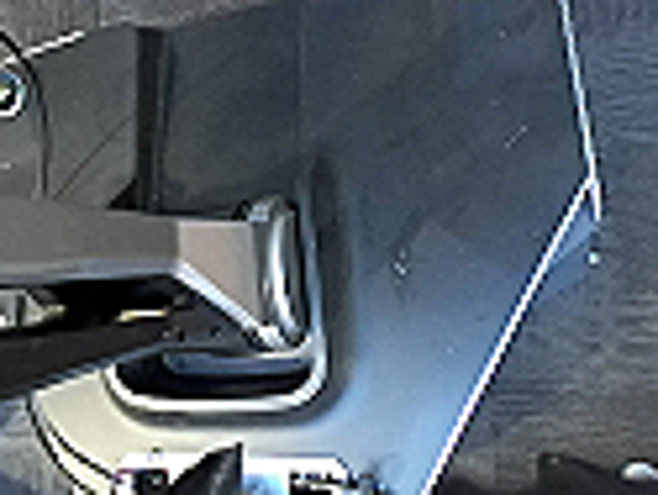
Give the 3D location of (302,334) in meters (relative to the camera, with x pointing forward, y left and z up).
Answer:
(0.388, 0.022, -0.073)

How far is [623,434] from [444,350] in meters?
0.414

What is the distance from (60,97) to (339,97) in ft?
1.086

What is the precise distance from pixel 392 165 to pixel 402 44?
11.3 cm

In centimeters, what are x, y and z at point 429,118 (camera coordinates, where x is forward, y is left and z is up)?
(41.0, -8.8, 11.4)

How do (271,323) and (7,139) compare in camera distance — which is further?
(7,139)

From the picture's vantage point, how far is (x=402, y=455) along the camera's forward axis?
14.50 inches

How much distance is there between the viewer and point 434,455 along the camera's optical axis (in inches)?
14.19

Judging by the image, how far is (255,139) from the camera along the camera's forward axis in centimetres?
48.0

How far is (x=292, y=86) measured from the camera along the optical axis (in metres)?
0.481

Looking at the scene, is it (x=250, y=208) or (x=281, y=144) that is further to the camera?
(x=281, y=144)

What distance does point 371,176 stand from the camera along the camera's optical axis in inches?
16.39

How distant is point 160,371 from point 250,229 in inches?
8.11

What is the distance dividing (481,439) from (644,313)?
0.275m

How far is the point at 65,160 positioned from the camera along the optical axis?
20.00 inches

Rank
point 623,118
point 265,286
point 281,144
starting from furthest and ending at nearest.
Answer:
point 623,118, point 281,144, point 265,286

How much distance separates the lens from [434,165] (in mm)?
404

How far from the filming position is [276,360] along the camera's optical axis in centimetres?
41.9

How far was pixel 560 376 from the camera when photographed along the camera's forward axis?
0.641 m

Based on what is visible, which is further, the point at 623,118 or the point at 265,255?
the point at 623,118

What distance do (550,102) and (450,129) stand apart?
0.265 ft

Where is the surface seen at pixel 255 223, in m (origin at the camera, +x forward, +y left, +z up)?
(0.346, 0.056, 0.018)

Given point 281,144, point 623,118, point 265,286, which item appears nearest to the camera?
point 265,286
